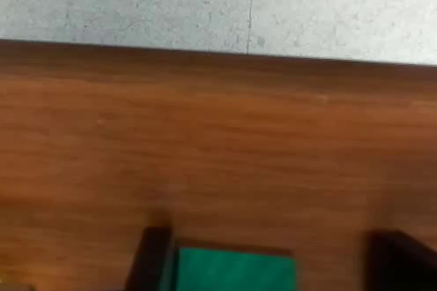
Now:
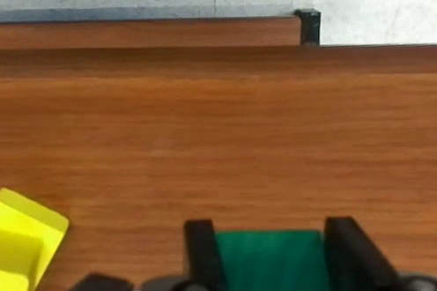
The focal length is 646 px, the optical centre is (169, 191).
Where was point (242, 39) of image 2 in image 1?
hidden
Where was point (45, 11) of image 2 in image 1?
hidden
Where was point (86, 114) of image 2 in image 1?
[61, 134]
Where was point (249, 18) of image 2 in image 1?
hidden
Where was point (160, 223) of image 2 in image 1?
out of view
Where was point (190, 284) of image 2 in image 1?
on the gripper
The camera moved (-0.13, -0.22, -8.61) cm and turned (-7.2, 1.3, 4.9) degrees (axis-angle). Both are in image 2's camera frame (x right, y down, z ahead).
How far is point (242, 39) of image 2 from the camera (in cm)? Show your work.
Match in image 1: hidden, so can't triangulate
Depth by eye ≈ 89.5 cm
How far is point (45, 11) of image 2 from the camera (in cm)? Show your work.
Match in image 1: hidden, so can't triangulate
Depth by eye ≈ 92.8 cm
